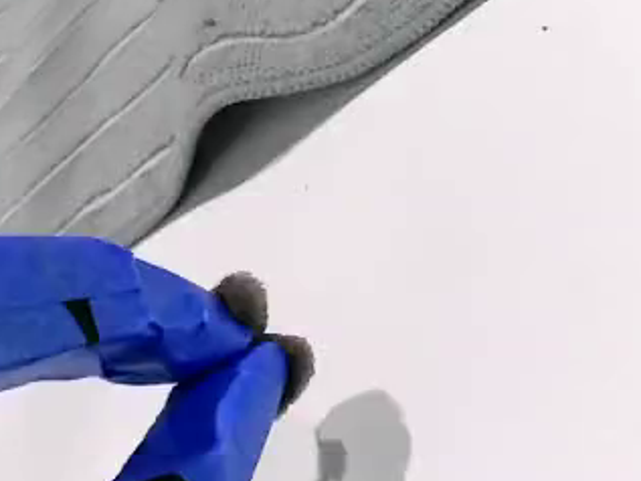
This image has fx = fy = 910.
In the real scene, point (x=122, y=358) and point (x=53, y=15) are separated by twenty-one centimetres, point to point.
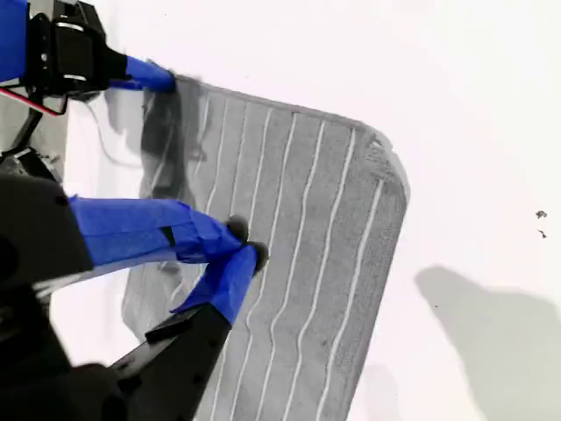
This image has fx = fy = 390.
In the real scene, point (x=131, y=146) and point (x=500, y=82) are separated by thirty-seven centimetres, point to point.
